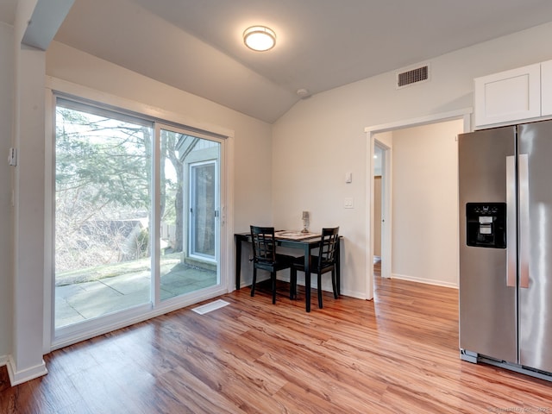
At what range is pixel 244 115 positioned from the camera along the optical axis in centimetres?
388

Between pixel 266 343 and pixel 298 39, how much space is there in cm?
282

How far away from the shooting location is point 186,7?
219 centimetres

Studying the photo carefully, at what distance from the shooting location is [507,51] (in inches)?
97.9

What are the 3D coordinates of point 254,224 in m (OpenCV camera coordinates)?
(-0.32, 0.27, 4.10)

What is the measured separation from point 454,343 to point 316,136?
9.25 feet

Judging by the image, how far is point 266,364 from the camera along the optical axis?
6.65 ft

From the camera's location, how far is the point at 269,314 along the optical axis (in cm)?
296

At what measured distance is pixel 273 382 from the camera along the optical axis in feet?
5.98

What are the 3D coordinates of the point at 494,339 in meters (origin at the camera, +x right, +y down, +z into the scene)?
(1.57, 0.95, 1.94)

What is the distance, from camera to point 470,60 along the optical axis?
268 centimetres

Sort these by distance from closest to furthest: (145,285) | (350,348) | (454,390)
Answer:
(454,390), (350,348), (145,285)

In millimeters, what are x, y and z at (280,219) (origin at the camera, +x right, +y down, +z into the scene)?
(75, 197, 4254)

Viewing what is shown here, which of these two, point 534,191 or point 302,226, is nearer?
point 534,191

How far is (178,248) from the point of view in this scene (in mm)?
3191

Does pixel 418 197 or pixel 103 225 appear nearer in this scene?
pixel 103 225

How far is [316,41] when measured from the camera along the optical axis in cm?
263

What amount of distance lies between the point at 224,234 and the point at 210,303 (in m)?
0.89

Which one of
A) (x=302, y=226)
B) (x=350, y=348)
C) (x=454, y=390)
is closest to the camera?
(x=454, y=390)

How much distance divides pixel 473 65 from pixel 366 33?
1143 mm

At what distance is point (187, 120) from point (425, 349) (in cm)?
328

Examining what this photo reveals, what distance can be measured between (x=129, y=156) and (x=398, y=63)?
10.1 feet

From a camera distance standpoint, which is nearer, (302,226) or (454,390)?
(454,390)
